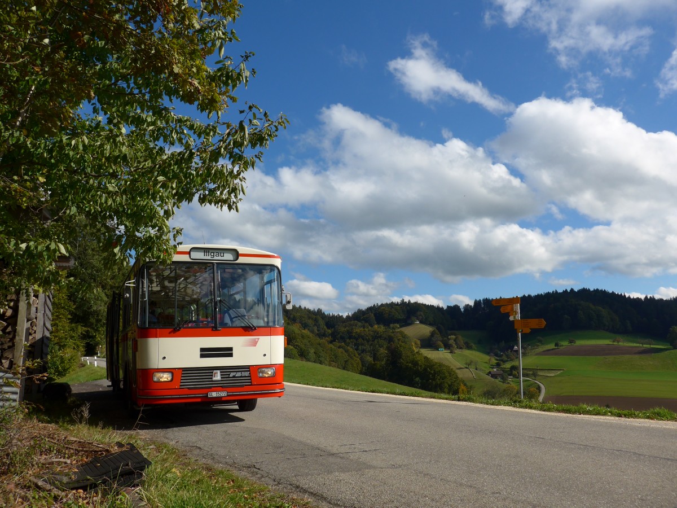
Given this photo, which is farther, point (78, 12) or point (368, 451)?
point (368, 451)

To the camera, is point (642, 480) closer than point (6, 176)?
Yes

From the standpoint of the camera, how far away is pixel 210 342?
9.52 m

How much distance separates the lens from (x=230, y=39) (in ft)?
22.7

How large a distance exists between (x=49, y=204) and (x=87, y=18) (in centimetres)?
257

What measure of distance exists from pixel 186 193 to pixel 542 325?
9.89 meters

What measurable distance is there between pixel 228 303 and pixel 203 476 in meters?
4.60

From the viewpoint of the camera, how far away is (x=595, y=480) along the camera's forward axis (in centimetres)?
543

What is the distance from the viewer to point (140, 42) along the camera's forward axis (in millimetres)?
5594

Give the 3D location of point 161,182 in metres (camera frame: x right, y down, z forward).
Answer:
(-2.21, -0.89, 6.96)

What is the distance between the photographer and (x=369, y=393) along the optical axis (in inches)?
726

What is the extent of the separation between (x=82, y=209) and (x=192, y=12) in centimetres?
289

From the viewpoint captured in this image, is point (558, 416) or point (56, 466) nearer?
point (56, 466)

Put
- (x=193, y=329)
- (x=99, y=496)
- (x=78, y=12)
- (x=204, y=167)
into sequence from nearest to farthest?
1. (x=99, y=496)
2. (x=78, y=12)
3. (x=204, y=167)
4. (x=193, y=329)

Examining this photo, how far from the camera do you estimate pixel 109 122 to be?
8125mm

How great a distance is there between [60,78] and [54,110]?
41cm

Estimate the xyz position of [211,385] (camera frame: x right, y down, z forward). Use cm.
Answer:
(-216, 224, 948)

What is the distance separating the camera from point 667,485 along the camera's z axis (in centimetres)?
524

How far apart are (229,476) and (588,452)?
4285 mm

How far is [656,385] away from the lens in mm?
69938

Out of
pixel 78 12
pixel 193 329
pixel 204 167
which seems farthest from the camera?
pixel 193 329

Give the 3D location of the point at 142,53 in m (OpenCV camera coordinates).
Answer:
(-1.99, -2.03, 5.66)

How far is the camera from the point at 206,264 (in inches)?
391
